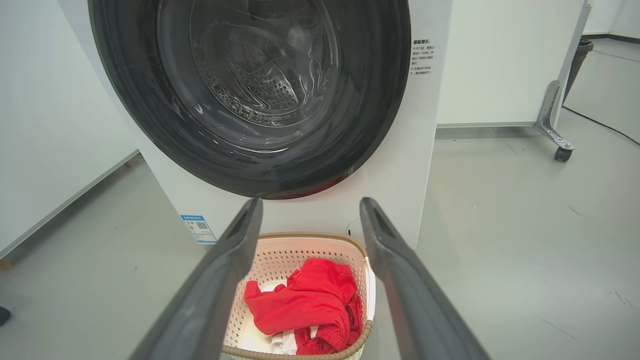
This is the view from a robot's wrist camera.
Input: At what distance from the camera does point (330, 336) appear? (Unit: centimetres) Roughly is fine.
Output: 39
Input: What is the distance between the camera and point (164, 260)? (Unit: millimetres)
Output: 745
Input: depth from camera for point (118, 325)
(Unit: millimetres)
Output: 583
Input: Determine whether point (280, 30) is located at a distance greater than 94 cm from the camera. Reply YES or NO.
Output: NO
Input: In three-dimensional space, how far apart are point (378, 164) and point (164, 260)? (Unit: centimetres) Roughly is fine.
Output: 70
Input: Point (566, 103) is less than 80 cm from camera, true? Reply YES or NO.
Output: NO
